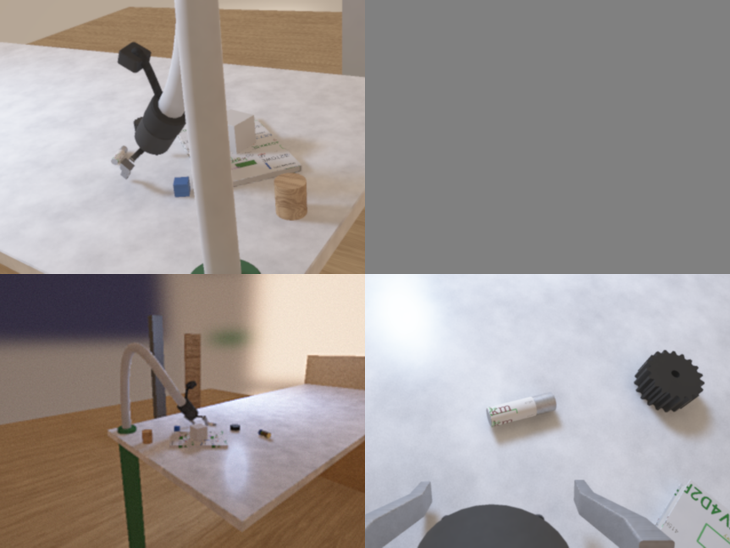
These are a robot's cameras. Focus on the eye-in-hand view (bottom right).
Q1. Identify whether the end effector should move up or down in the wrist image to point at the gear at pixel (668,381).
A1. up

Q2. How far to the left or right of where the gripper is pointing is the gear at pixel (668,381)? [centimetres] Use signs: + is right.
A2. 12.5

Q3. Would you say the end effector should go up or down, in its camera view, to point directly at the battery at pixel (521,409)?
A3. up

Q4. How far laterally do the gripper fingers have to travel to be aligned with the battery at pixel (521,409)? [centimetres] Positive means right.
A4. 1.2

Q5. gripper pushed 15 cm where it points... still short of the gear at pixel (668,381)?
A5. nope

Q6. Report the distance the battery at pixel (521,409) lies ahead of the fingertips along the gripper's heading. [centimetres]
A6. 3.9

